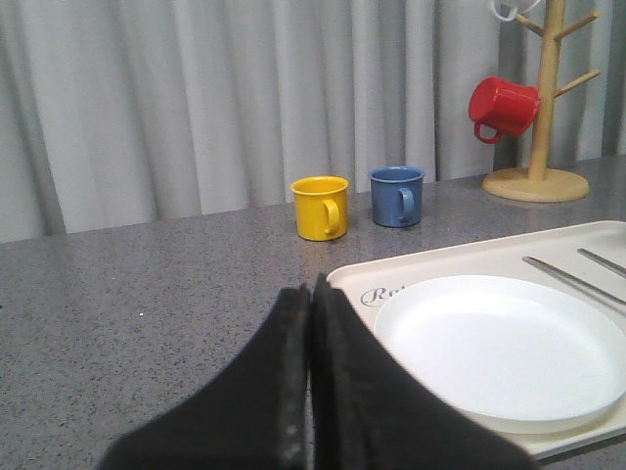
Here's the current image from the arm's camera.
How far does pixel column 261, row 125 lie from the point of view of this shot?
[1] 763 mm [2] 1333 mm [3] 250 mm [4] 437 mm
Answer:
1
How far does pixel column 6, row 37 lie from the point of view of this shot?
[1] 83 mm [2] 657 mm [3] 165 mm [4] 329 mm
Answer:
2
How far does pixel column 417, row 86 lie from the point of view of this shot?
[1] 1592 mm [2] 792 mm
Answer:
2
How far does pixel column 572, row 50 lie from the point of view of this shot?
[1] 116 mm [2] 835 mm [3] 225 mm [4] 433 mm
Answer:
2
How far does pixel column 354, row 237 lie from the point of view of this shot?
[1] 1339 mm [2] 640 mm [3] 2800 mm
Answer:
2
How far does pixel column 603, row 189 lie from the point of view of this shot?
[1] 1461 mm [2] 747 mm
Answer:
2
